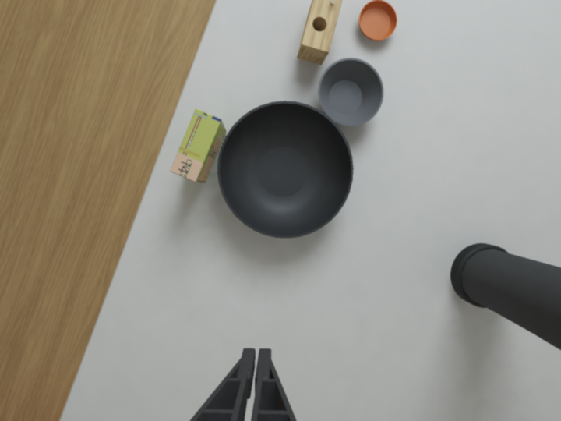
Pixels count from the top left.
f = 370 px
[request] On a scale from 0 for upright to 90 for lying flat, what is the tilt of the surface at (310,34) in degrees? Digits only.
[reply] 90
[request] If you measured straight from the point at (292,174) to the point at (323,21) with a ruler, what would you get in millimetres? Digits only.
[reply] 193
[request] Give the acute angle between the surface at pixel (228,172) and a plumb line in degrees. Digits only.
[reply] 33
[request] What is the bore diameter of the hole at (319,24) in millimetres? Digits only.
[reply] 17
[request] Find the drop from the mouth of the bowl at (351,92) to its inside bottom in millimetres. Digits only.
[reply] 27
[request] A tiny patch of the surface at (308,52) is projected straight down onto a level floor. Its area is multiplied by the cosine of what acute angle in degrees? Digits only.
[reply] 90
